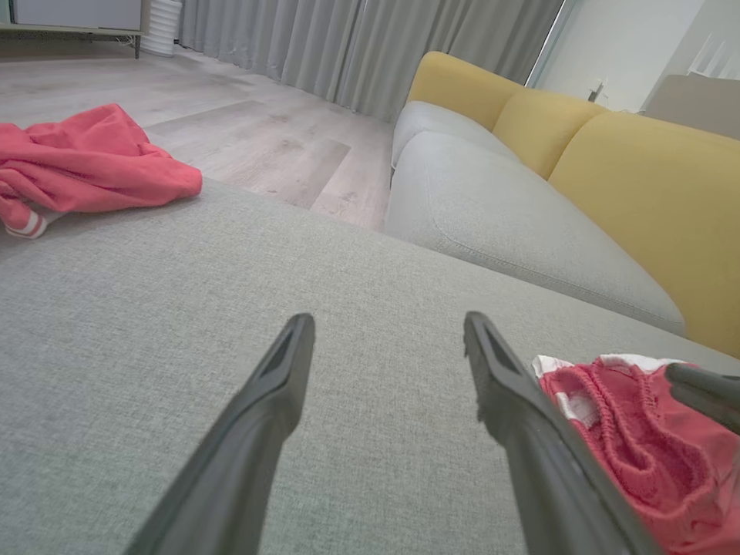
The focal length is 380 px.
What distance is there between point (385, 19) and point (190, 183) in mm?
3495

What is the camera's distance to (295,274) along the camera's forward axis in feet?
0.979

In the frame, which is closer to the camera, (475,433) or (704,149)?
(475,433)

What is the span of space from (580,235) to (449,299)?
607 mm

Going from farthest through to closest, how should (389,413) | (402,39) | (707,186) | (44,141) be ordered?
(402,39) → (707,186) → (44,141) → (389,413)

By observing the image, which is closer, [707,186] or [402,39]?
[707,186]

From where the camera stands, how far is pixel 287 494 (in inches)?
6.39

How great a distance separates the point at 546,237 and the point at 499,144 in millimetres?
1356

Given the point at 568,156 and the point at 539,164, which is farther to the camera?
the point at 539,164

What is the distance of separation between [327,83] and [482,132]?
1.934 m

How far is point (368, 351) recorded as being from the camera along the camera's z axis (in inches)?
9.75

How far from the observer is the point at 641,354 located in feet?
1.205

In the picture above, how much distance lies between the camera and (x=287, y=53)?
131.73 inches

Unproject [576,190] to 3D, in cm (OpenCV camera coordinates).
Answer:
(74.1, -31.5, 132.3)

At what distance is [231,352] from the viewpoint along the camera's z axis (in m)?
0.216

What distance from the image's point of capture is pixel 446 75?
8.355ft

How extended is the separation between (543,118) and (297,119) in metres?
1.483

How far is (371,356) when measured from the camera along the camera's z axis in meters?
0.245

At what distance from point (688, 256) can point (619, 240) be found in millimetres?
234

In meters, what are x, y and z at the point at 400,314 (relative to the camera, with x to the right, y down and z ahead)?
(0.024, 0.029, 0.293)

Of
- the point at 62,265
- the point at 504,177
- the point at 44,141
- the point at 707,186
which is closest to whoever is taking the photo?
the point at 62,265

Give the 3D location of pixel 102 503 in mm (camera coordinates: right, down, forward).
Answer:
(-104, 88, 142)

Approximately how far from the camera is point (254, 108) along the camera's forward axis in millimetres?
2334
